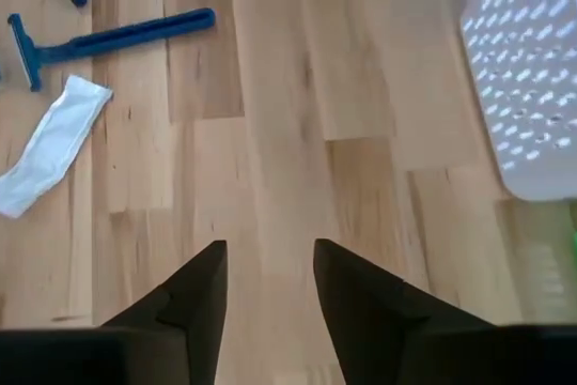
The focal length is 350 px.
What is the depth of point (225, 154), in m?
0.196
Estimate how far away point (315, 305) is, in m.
0.179
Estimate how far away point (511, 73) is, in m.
0.177
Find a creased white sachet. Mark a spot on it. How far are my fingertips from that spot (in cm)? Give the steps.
Where the fingertips would meet: pixel (276, 251), depth ~ 10.9 cm
Creased white sachet: pixel (16, 188), depth ~ 18.6 cm
Forward = object depth - fingertip depth = 18.6 - 10.9 = 7.7 cm
Right of the fingertips ~ -13.3 cm
Down from the fingertips ~ -2.0 cm
Straight-line distance = sqrt(forward**2 + right**2 + down**2) = sqrt(7.7**2 + (-13.3)**2 + (-2.0)**2) = 15.5 cm
